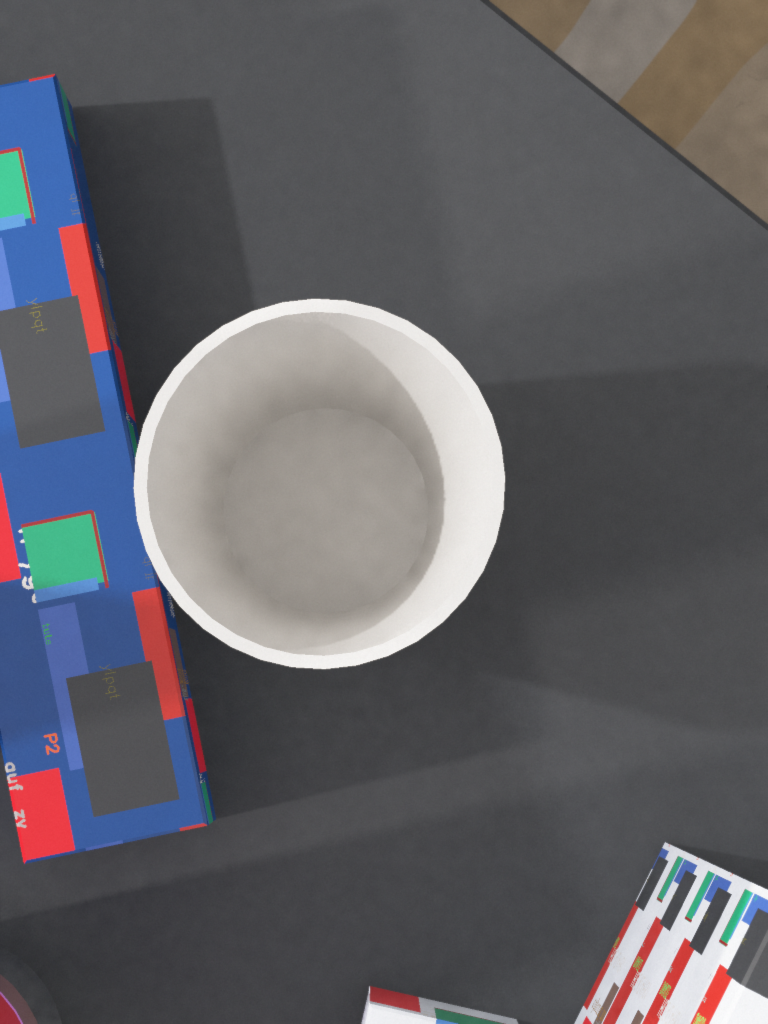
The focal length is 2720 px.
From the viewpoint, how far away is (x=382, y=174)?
2.385 feet

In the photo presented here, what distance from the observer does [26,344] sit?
68.4cm

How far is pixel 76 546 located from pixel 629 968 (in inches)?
6.76

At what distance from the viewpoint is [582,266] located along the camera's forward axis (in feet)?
2.380

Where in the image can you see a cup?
(319, 483)

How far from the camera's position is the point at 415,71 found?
729 mm

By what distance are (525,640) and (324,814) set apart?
0.230 feet

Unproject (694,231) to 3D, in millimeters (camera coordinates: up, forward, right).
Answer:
(75, 726, 83)

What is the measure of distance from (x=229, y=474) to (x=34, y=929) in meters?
0.130

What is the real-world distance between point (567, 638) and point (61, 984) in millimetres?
161

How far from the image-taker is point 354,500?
717 millimetres

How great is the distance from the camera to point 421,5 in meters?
0.730

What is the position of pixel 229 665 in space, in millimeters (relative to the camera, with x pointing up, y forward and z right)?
(-40, 717, -41)

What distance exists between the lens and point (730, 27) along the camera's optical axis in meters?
1.343

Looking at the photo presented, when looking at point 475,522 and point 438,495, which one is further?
point 438,495

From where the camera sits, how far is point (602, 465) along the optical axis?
2.368ft
